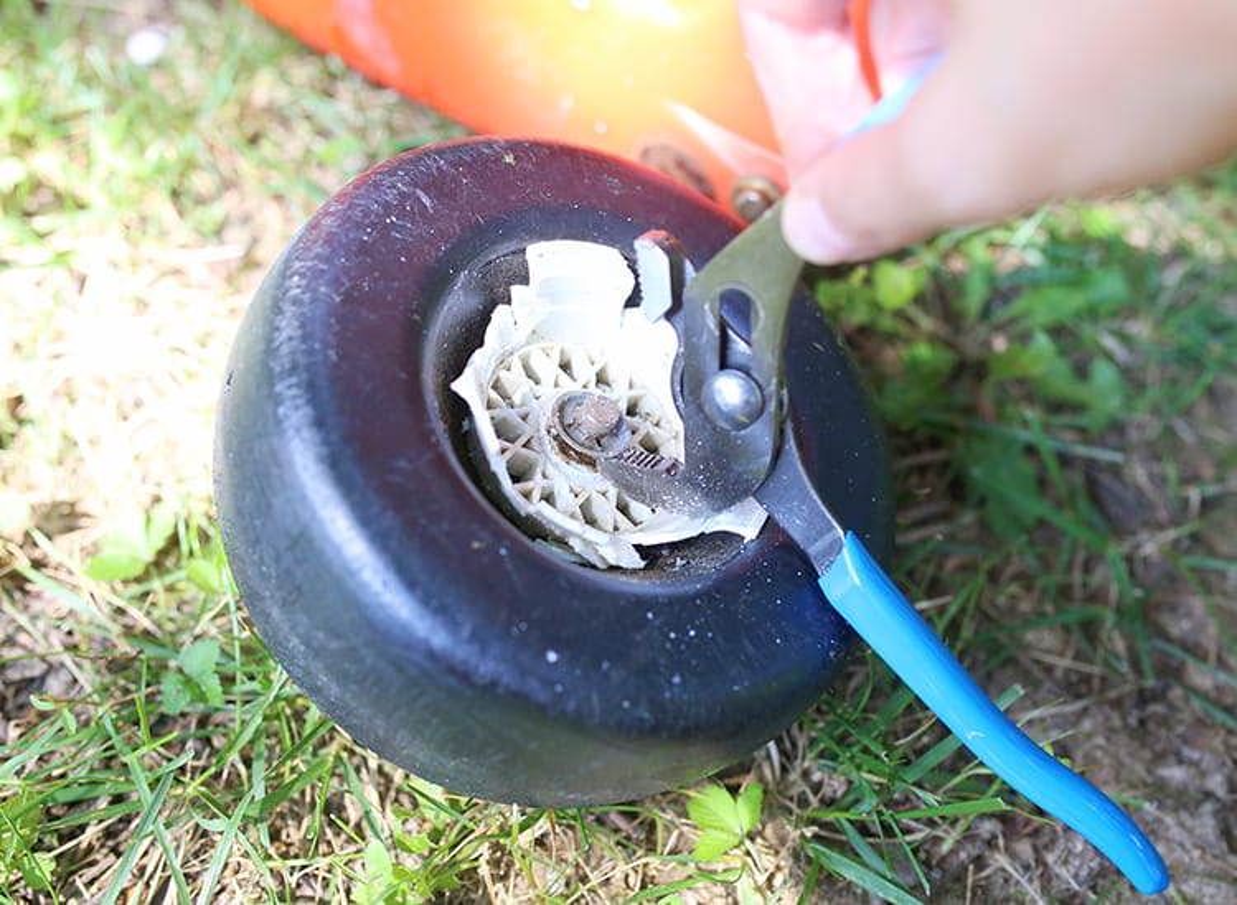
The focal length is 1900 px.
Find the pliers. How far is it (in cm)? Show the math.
Location: (841, 562)
Endpoints: (637, 246), (1145, 892)
Size in pixels = √((1145 − 637)² + (892 − 246)²) = 822 px
Real size ≈ 19.9 cm
Depth = focal length × real size / size in pixels = 1900 × 19.9 / 822 = 46.0 cm
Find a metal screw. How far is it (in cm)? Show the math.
Location: (591, 424)
Endpoints: (555, 404), (629, 444)
Size in pixels = √((629 − 555)² + (444 − 404)²) = 84 px
Real size ≈ 2.1 cm
Depth = focal length × real size / size in pixels = 1900 × 2.1 / 84 = 47.5 cm
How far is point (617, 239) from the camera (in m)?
0.50
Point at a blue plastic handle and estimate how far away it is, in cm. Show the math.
Location: (982, 714)
Endpoints: (830, 566), (1163, 889)
Size in pixels = √((1163 − 830)² + (889 − 566)²) = 464 px
Real size ≈ 11.0 cm
Depth = focal length × real size / size in pixels = 1900 × 11.0 / 464 = 45.0 cm
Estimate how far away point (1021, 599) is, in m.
0.58
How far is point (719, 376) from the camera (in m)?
0.47
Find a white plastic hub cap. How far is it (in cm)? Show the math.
Location: (591, 383)
Endpoints: (541, 244), (624, 567)
Size in pixels = √((624 − 541)² + (567 − 244)²) = 333 px
Real size ≈ 8.6 cm
Depth = focal length × real size / size in pixels = 1900 × 8.6 / 333 = 49.1 cm
